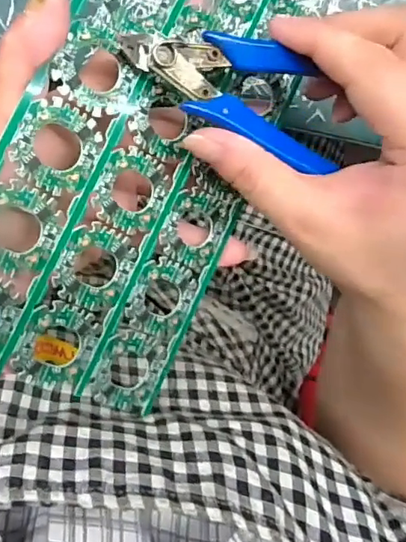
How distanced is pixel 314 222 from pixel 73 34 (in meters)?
0.115

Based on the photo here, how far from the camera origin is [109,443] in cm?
22.7

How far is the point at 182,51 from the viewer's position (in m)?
0.193

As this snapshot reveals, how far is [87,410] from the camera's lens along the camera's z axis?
0.256m

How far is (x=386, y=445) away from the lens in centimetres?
33.7

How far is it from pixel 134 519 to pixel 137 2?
19.2 cm

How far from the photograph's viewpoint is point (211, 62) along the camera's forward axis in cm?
19.9

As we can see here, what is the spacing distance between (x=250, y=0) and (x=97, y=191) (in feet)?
0.364

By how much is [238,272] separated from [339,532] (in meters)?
0.221

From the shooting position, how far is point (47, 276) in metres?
0.196

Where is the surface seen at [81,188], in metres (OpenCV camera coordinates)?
(-0.047, -0.032, 0.194)

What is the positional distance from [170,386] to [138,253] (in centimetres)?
8.9

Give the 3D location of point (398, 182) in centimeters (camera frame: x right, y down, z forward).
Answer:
(6.6, -3.3, 19.8)

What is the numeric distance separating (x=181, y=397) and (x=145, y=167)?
12.5 cm

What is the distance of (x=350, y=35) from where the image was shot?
191 millimetres

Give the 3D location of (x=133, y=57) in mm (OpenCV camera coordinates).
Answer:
(-26, -82, 187)

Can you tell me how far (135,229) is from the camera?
0.714ft

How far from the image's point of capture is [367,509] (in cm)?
25.9
